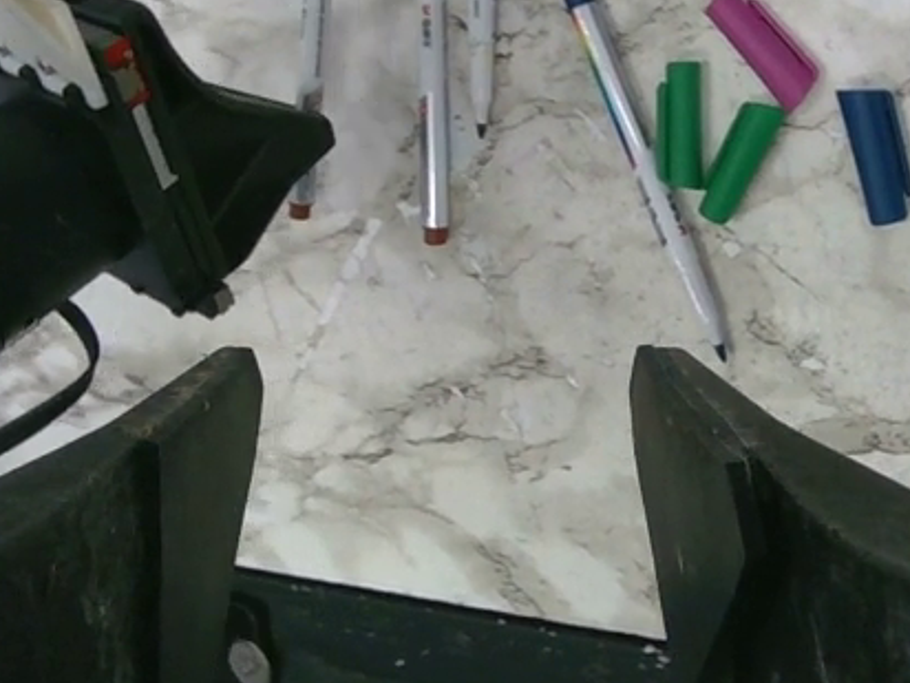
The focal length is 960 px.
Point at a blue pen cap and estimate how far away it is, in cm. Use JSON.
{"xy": [871, 109], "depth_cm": 27.7}
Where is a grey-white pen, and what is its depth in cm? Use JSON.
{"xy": [434, 76], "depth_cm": 35.7}
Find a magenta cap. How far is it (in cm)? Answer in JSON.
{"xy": [741, 16], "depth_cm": 29.1}
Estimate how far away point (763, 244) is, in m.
0.312
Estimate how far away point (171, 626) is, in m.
0.105
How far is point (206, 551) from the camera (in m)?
0.119
